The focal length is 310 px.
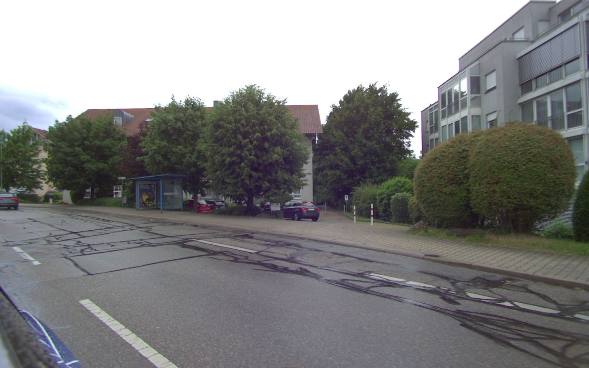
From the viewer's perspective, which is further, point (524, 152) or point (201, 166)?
point (201, 166)

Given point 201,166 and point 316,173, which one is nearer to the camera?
point 201,166

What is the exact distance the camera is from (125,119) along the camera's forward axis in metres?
38.2

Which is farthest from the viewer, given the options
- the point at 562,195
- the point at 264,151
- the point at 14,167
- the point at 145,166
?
the point at 14,167

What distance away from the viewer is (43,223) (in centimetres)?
1702

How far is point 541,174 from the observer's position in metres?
7.62

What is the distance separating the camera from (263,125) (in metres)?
18.2

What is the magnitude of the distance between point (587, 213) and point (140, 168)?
25285 mm

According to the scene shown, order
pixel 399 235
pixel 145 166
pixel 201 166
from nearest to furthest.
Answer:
pixel 399 235
pixel 201 166
pixel 145 166

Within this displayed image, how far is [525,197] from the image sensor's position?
306 inches

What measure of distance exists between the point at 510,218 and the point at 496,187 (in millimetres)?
1157

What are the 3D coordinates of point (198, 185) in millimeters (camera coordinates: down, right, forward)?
(190, -6881, 23011)

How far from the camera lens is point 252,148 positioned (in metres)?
15.6

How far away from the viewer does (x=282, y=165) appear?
16123 mm

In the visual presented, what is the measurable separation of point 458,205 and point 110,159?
3123 centimetres

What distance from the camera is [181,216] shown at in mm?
20348

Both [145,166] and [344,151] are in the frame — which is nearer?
[145,166]

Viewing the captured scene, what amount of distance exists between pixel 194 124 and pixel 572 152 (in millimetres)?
19214

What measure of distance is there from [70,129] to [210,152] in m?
22.6

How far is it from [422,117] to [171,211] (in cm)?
2972

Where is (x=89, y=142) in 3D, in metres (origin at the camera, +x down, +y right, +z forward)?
(-3.68, -18.92, 28.92)

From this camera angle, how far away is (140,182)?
70.3 feet

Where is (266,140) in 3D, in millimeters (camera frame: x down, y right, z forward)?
(-2194, -1250, 16184)
